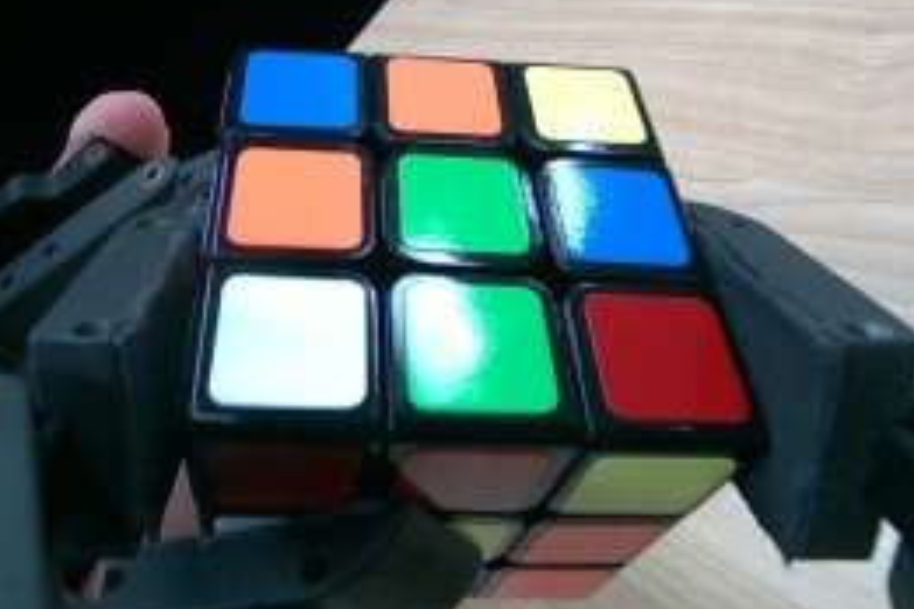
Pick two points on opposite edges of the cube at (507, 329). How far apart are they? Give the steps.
Actual size ≈ 5.6 cm
Edges: (202, 309), (733, 344)
Apparent size = √((733 − 202)² + (344 − 309)²) = 532 px
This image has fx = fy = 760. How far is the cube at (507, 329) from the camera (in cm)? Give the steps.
Depth = focal length × actual size / apparent size = 760 × 5.6 / 532 = 8.0 cm
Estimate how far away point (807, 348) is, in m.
0.069
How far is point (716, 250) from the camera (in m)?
0.087
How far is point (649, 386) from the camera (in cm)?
7.7
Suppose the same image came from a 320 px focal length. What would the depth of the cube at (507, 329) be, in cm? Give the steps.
Depth = focal length × actual size / apparent size = 320 × 5.6 / 532 = 3.4 cm
